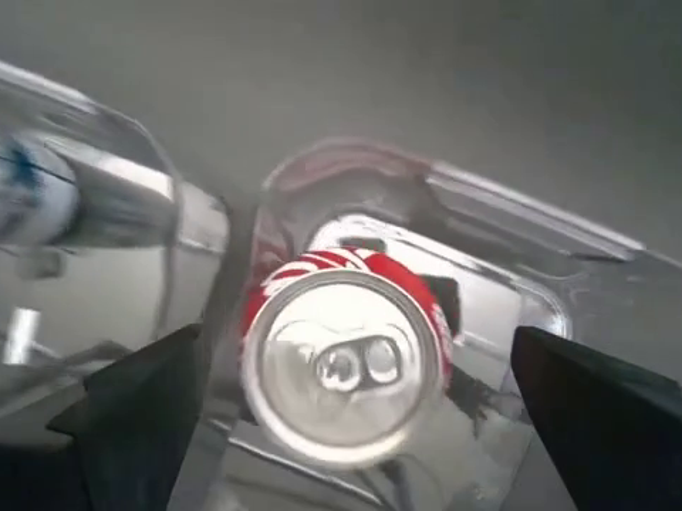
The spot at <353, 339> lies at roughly 125 mm from the camera.
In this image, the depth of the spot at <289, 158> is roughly 259 mm.
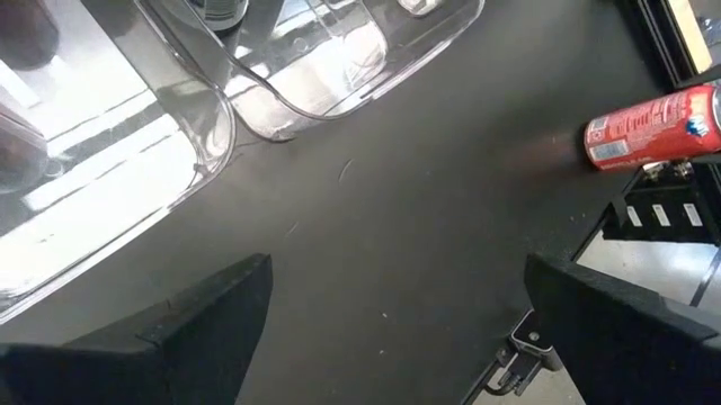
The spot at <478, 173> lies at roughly 369 mm from the camera.
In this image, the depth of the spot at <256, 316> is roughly 93 mm.
